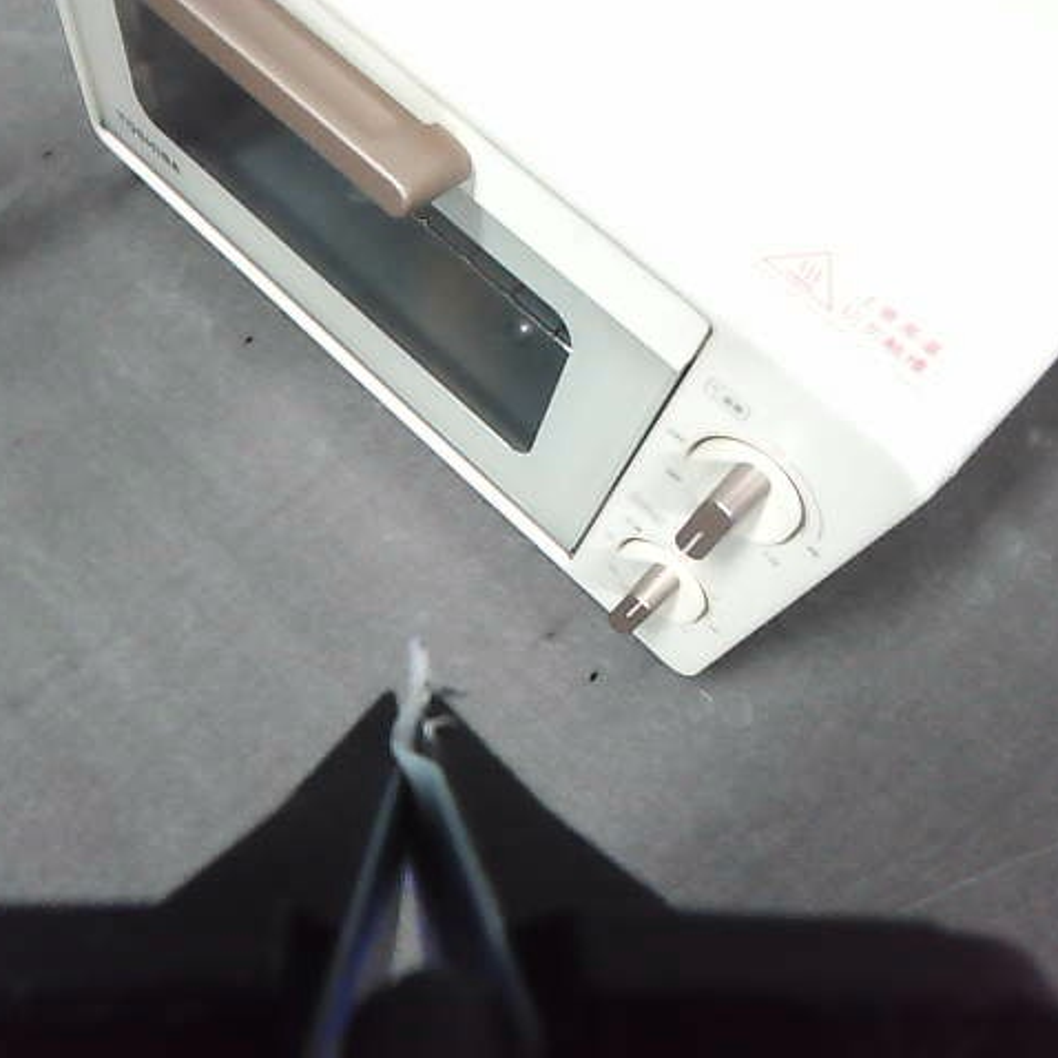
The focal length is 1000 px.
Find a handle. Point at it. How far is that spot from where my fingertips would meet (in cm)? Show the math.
Where the fingertips would meet: at (413, 716), depth: about 13.4 cm
Handle: at (403, 160), depth: about 26.4 cm
Ahead = object depth - fingertip depth = 26.4 - 13.4 = 13.0 cm
Right of the fingertips: about -0.3 cm
Down from the fingertips: about -12.2 cm
Total distance = sqrt(ahead^2 + right^2 + down^2) = sqrt(13.0^2 + (-0.3)^2 + (-12.2)^2) = 17.8 cm
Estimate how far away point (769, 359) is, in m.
0.239
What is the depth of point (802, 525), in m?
0.267
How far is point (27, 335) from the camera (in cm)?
44.9
